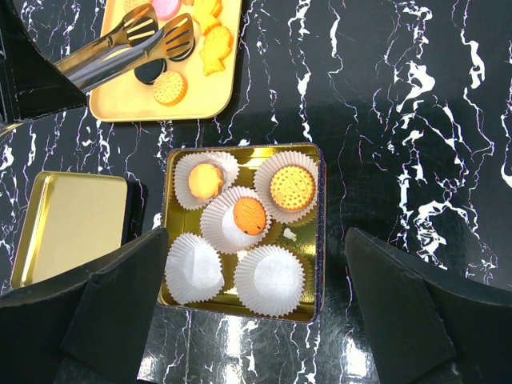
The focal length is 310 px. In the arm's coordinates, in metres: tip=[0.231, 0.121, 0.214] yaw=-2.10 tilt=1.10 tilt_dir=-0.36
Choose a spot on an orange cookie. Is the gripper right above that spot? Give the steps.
Orange cookie: at (292, 186)
Spot straight below the gripper: (316, 248)
Offset right in the image ~ -0.021 m
Offset up in the image ~ 0.067 m
Image right, in the arm's axes = (cos(yaw), sin(yaw)) = (cos(-2.10), sin(-2.10)) = (-0.505, -0.863)
Image up, in the arm's axes = (-sin(yaw), cos(yaw)) = (0.863, -0.505)
Move = offset right * image right + offset up * image up = -0.021 * (-0.505, -0.863) + 0.067 * (0.863, -0.505) = (0.068, -0.016) m
Goal = tip + move = (0.231, 0.121) + (0.068, -0.016) = (0.299, 0.105) m
Length of the move = sqrt(0.068**2 + (-0.016)**2) = 0.070 m
Lined up (within 0.02 m)? 0.070 >= 0.02, so no
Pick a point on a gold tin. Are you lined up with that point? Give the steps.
Gold tin: at (75, 212)
Spot straight below the gripper: (316, 248)
Offset right in the image ~ -0.336 m
Offset up in the image ~ 0.056 m
Image right, in the arm's axes = (cos(yaw), sin(yaw)) = (cos(-2.10), sin(-2.10)) = (-0.505, -0.863)
Image up, in the arm's axes = (-sin(yaw), cos(yaw)) = (0.863, -0.505)
Move = offset right * image right + offset up * image up = -0.336 * (-0.505, -0.863) + 0.056 * (0.863, -0.505) = (0.218, 0.262) m
Goal = tip + move = (0.231, 0.121) + (0.218, 0.262) = (0.449, 0.383) m
Length of the move = sqrt(0.218**2 + 0.262**2) = 0.341 m
Lined up (within 0.02 m)? 0.341 >= 0.02, so no
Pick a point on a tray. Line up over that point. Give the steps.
Tray: at (123, 99)
Spot straight below the gripper: (316, 248)
Offset right in the image ~ -0.261 m
Offset up in the image ~ 0.213 m
Image right, in the arm's axes = (cos(yaw), sin(yaw)) = (cos(-2.10), sin(-2.10)) = (-0.505, -0.863)
Image up, in the arm's axes = (-sin(yaw), cos(yaw)) = (0.863, -0.505)
Move = offset right * image right + offset up * image up = -0.261 * (-0.505, -0.863) + 0.213 * (0.863, -0.505) = (0.316, 0.118) m
Goal = tip + move = (0.231, 0.121) + (0.316, 0.118) = (0.547, 0.239) m
Length of the move = sqrt(0.316**2 + 0.118**2) = 0.337 m
Lined up already (within 0.02 m)? 0.337 >= 0.02, so no
